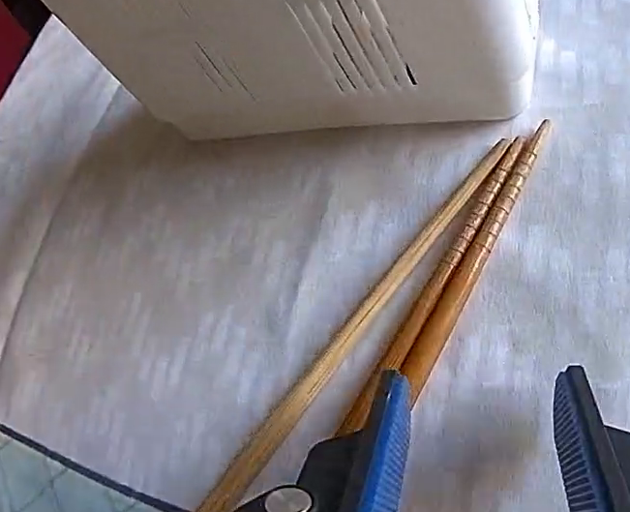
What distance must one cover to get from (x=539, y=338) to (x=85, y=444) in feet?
0.496

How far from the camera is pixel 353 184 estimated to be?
180mm

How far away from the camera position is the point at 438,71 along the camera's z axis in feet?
0.491

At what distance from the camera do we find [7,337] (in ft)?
0.770

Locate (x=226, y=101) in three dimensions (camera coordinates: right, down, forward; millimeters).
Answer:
(-30, -49, 190)

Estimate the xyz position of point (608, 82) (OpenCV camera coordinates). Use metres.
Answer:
(0.084, -0.052, 0.154)

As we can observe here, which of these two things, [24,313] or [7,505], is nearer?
[7,505]

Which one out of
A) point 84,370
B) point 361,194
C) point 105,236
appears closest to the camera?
point 361,194

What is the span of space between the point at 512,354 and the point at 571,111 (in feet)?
0.241

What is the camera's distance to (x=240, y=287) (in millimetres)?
183

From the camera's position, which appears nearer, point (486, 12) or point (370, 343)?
point (486, 12)

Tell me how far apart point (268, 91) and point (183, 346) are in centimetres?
8.2

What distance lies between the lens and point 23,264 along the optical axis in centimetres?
25.0

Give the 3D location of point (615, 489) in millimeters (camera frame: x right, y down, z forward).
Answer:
(41, 35, 74)

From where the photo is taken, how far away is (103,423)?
0.617ft

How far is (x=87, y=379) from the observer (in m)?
0.200

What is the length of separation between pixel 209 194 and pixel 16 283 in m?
0.112

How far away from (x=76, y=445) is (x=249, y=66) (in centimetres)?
13.7

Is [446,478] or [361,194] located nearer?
[446,478]

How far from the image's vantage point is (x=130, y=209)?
0.743ft

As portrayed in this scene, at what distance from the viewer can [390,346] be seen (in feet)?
0.484

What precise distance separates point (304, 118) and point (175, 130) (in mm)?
72

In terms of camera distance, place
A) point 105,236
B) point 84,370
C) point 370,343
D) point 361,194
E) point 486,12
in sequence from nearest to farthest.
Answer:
point 486,12 → point 370,343 → point 361,194 → point 84,370 → point 105,236
